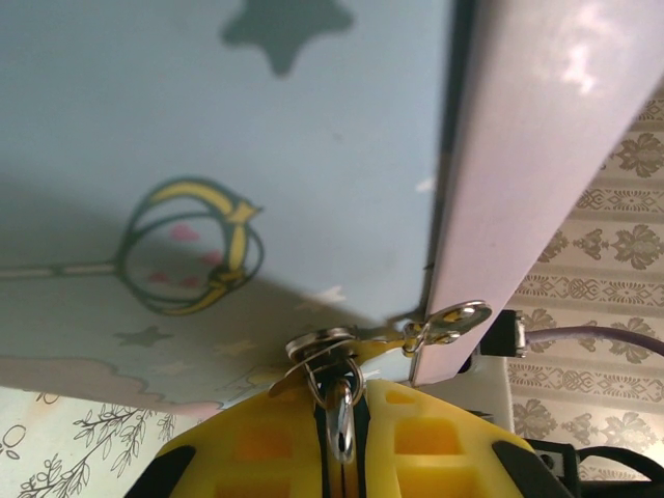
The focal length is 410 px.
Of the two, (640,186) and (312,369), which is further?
(640,186)

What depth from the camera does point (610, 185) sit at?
2.033ft

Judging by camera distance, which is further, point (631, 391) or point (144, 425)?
point (631, 391)

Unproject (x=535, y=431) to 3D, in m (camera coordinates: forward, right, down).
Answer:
(0.623, 0.312, 0.282)

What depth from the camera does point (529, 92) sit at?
0.034 meters

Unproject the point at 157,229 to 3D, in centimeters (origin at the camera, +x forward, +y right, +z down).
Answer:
(4.2, -1.9, -0.2)

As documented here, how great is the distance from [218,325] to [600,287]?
0.699 metres

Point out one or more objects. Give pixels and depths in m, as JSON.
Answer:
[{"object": "pale blue cartoon-printed tin", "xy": [258, 156], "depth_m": 0.037}]

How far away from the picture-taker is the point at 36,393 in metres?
0.114

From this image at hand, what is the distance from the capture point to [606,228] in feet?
2.025

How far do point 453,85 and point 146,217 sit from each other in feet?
0.104

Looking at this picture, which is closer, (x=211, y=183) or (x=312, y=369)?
(x=211, y=183)

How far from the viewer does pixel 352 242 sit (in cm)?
4.9

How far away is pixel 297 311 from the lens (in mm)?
62

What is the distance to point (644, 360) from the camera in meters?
0.598

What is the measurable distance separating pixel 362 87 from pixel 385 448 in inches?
2.10

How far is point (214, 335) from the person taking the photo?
0.065m

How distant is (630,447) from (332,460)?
0.741 metres
